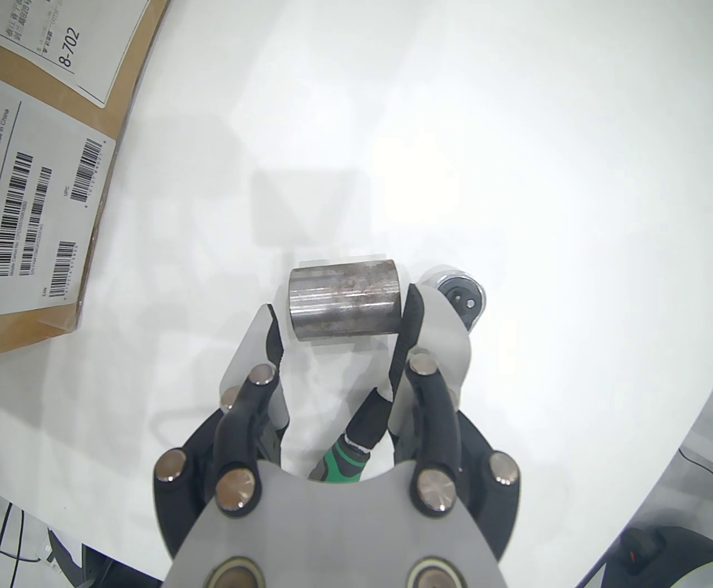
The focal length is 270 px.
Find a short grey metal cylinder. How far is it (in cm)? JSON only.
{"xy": [345, 299], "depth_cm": 12.3}
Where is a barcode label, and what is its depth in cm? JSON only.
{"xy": [92, 150], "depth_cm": 12.8}
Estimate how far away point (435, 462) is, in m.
0.061
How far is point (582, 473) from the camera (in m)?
0.171
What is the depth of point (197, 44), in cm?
13.5
